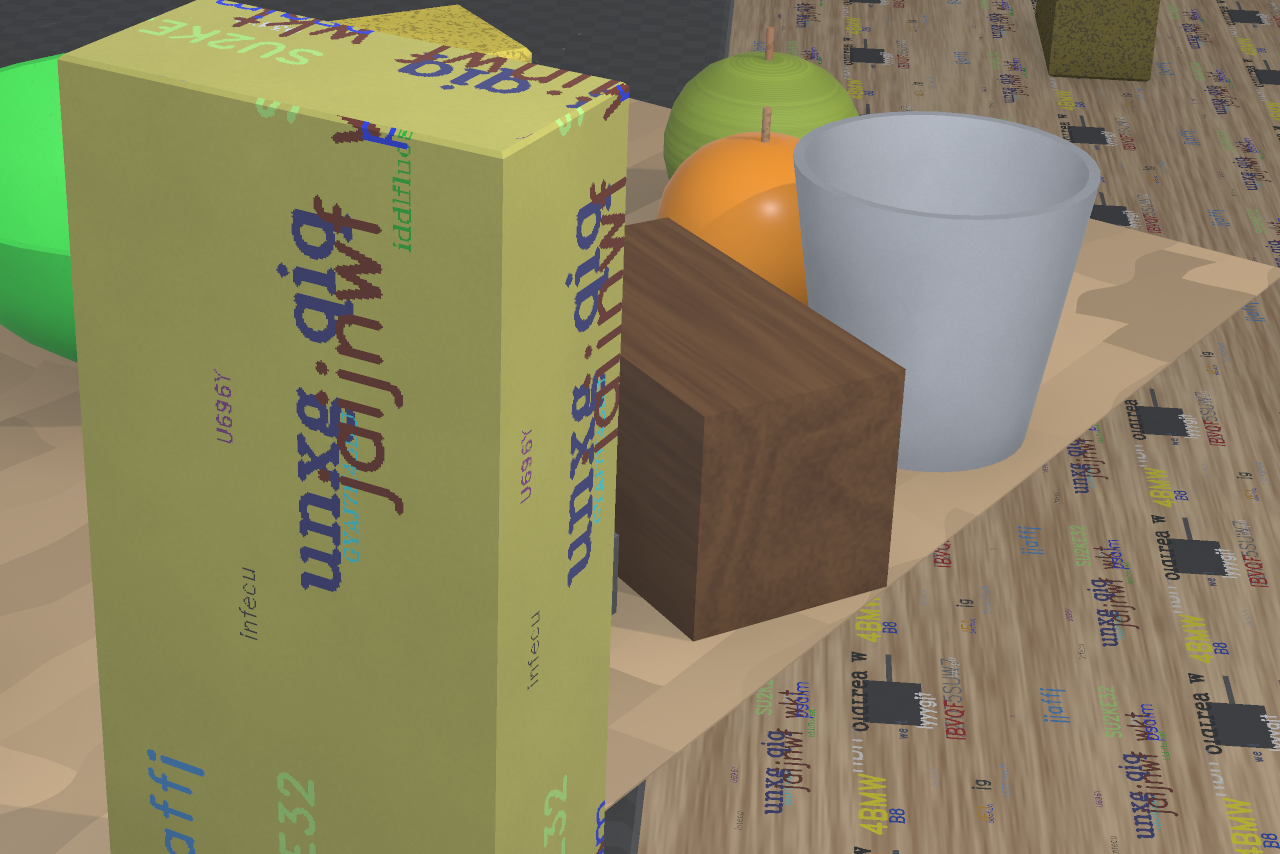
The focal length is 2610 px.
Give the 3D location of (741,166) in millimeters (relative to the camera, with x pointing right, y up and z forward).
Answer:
(29, 74, 743)

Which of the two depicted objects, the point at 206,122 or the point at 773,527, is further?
the point at 773,527

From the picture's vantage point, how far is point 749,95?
800mm

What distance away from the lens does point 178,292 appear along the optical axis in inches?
17.01

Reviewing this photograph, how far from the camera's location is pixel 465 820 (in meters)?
0.45

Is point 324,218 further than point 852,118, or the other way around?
point 852,118

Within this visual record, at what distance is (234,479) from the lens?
44.2 cm

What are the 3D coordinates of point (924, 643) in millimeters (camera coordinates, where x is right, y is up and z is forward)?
(194, -148, 1784)

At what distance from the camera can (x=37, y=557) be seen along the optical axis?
2.085ft

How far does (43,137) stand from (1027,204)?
299 mm

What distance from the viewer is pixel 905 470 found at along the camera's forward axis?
0.69 m

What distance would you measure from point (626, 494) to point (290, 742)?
0.586 ft

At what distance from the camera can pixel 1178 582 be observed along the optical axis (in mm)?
1873

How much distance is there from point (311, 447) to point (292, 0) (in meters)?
0.65

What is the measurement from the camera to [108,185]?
0.43 m

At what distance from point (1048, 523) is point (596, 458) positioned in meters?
1.53
